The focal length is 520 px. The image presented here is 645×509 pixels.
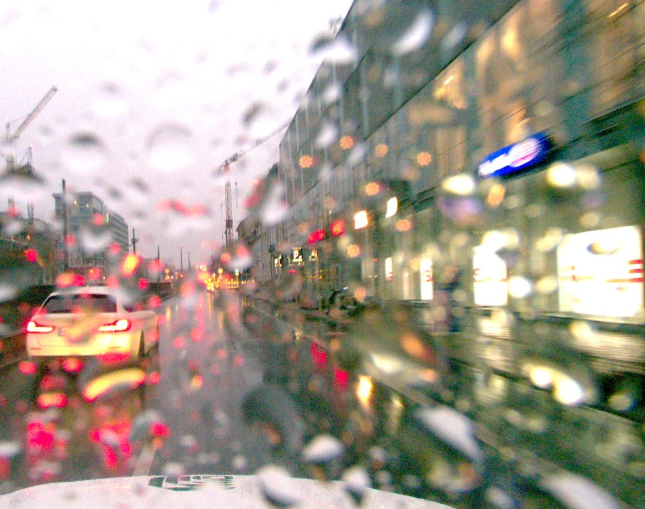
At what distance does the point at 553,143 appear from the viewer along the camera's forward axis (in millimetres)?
16225

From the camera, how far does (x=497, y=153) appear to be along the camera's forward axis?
58.3 ft

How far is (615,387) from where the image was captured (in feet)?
24.9

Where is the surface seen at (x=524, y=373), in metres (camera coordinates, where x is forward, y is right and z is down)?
(9.21, 2.98, 1.86)

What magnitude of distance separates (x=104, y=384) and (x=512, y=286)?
130 ft

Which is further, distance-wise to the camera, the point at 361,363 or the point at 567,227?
the point at 567,227

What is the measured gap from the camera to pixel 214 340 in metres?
62.1

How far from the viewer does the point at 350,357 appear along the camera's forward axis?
10.6m

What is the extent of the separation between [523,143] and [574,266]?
12.1 feet

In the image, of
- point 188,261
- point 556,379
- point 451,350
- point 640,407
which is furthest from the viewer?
point 188,261

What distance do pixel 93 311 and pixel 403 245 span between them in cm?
2085

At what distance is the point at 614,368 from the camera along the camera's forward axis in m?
7.63

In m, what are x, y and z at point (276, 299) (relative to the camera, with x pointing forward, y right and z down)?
(36.67, -3.45, 3.07)

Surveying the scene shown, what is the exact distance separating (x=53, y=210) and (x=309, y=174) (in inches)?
1627

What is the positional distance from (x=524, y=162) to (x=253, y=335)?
50.2 metres

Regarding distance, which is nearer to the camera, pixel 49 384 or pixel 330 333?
pixel 49 384

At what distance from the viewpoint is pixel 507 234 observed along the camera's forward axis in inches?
712

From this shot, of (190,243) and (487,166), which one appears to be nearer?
(487,166)

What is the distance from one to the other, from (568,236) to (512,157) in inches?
120

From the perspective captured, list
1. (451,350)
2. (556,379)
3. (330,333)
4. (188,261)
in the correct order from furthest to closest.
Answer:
(188,261) > (330,333) > (451,350) > (556,379)

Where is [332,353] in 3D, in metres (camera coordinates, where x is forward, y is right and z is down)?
(11.22, 0.11, 2.05)

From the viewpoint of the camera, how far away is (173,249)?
2425 inches

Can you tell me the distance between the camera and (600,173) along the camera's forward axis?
8.89 m
